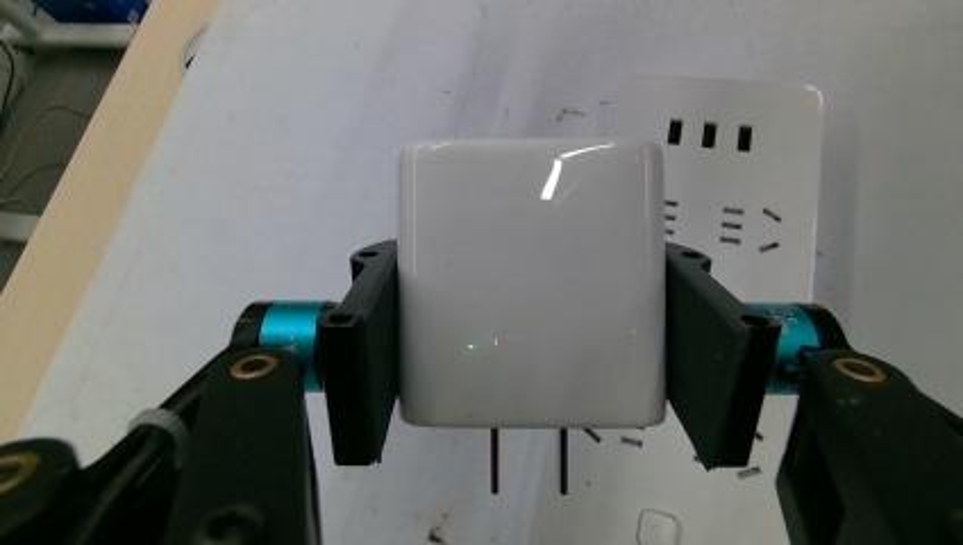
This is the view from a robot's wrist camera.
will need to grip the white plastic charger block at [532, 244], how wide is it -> 4.6 centimeters
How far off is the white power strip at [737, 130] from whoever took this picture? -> 20.7 centimeters
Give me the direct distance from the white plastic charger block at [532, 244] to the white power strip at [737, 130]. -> 16.7 centimeters
